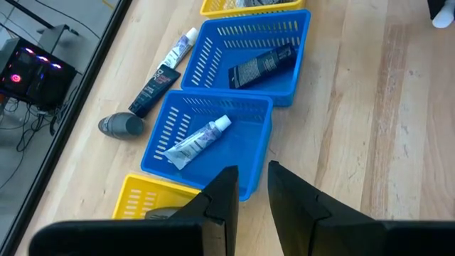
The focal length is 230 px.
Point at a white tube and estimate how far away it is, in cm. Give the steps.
Position in the image: (197, 141)
Edge pixels: (171, 161), (231, 121)
Apparent size = √((231 - 171)² + (161 - 121)²) = 72 px
Physical size ≈ 10.0 cm
Distance = focal length × physical size / apparent size = 230 × 10.0 / 72 = 31.9 cm
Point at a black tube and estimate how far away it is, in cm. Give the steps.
Position in the image: (261, 65)
Edge pixels: (257, 57), (266, 78)
Apparent size = √((266 - 257)² + (78 - 57)²) = 23 px
Physical size ≈ 3.2 cm
Distance = focal length × physical size / apparent size = 230 × 3.2 / 23 = 32.0 cm
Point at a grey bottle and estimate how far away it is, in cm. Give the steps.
Position in the image: (121, 125)
Edge pixels: (121, 112), (121, 139)
Apparent size = 139 - 112 = 27 px
Physical size ≈ 4.4 cm
Distance = focal length × physical size / apparent size = 230 × 4.4 / 27 = 37.5 cm
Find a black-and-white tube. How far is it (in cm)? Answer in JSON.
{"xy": [162, 75], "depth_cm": 40.3}
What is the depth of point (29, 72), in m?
2.042
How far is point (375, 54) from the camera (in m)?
0.272
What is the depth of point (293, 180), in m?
0.085
